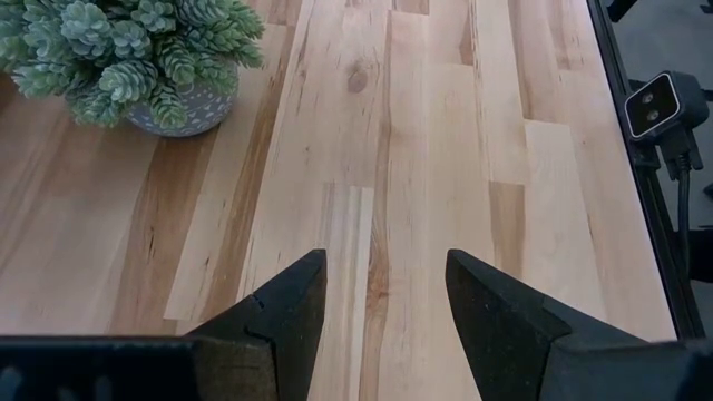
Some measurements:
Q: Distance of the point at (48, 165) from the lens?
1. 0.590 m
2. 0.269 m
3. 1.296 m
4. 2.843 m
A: 2
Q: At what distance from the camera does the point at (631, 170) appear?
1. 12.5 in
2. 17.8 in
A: 1
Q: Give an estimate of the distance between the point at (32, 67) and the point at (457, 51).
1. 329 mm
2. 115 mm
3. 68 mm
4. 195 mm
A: 1
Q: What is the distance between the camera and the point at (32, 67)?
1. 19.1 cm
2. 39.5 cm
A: 1
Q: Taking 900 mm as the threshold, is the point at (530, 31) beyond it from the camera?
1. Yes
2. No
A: 2
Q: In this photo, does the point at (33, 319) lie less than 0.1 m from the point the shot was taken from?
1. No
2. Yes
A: 1
